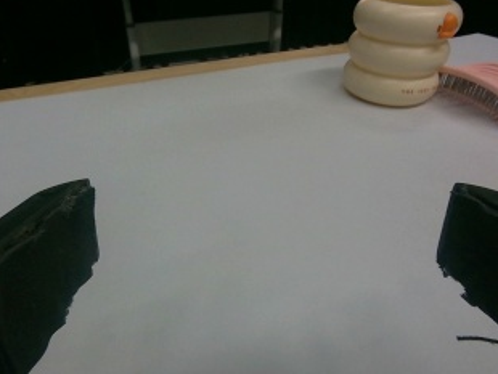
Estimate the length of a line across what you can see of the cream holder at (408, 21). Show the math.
Physical size ≈ 9.7 cm
Opposite edges: (351, 39), (447, 56)
Size in the image = √((447 - 351)² + (56 - 39)²) = 97 px
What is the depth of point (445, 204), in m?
0.245
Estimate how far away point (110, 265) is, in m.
0.201
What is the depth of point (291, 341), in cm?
16.6
